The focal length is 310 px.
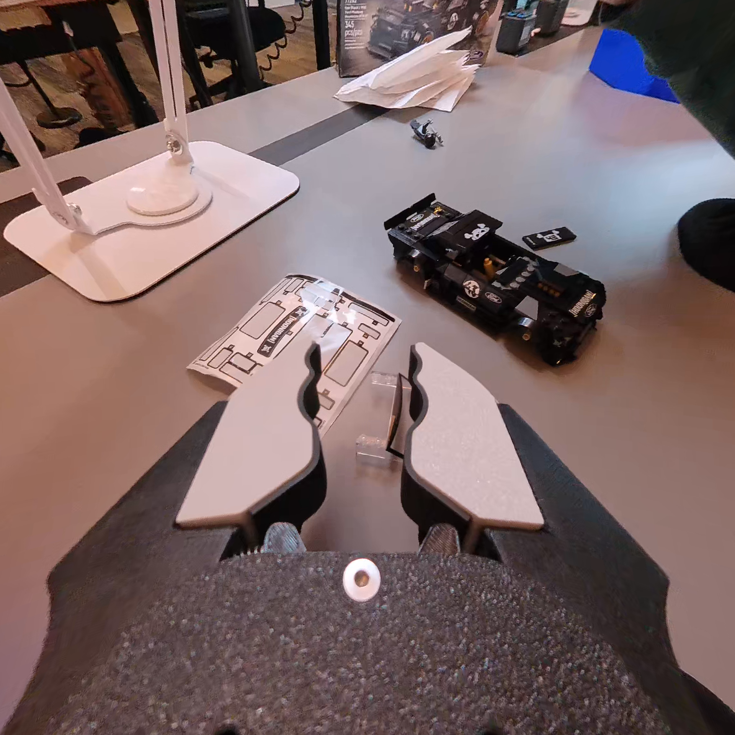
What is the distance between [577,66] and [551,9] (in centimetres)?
25.2

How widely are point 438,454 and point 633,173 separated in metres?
0.469

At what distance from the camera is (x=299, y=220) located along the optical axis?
0.292 meters

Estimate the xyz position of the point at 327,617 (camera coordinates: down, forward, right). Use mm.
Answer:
(36, 45, -6)

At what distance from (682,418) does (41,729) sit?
0.915ft

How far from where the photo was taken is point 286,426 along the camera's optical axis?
3.25 inches

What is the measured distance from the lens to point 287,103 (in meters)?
0.444

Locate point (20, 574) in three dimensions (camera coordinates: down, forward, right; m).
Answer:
(0.094, 0.140, -0.157)

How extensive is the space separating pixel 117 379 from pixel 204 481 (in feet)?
0.581

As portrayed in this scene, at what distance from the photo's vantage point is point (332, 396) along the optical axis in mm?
192

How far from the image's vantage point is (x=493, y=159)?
0.366 m

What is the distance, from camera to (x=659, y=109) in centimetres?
46.4

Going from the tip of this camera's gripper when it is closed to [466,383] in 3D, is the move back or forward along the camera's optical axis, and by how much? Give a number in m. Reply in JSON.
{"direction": "back", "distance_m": 0.043}

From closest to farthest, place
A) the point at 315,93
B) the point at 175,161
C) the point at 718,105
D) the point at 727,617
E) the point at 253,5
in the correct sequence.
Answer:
the point at 727,617
the point at 718,105
the point at 175,161
the point at 315,93
the point at 253,5

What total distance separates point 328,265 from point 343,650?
251 millimetres

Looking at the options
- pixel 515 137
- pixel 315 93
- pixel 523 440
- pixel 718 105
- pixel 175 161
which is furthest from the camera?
pixel 315 93

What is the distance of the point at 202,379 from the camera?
197 millimetres

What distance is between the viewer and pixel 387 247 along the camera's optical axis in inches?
10.76

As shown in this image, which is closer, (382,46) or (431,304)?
(431,304)

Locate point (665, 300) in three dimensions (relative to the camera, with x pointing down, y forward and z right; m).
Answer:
(-0.053, 0.245, 0.236)

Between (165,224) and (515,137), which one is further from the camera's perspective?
(515,137)

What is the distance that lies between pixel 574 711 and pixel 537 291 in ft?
0.696

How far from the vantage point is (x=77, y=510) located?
0.507 ft

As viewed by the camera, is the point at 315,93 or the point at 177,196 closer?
the point at 177,196

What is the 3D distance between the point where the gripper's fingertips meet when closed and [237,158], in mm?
335

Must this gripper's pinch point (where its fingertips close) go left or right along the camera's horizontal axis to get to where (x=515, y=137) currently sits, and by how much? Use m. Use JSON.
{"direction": "right", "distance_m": 0.194}

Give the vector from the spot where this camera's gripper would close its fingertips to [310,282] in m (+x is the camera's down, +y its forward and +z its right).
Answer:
(-0.056, 0.095, -0.043)
